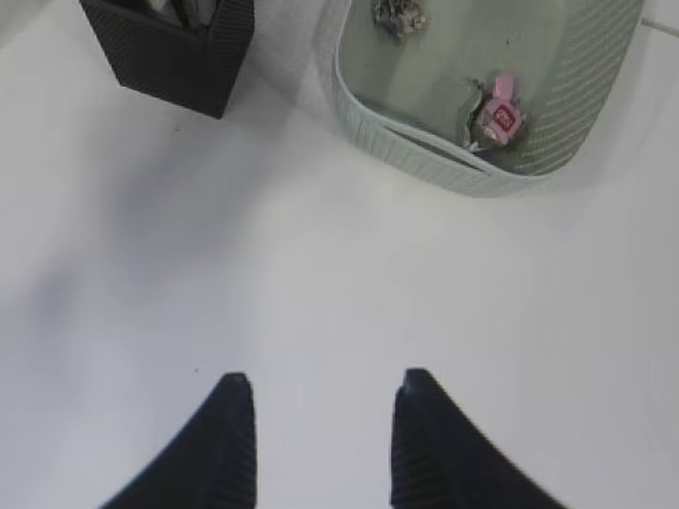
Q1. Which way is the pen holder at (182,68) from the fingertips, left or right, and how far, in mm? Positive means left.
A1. 74

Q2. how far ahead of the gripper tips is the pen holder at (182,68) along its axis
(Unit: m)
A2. 0.303

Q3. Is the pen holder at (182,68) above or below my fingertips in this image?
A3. above

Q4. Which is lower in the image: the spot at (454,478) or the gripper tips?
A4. the spot at (454,478)

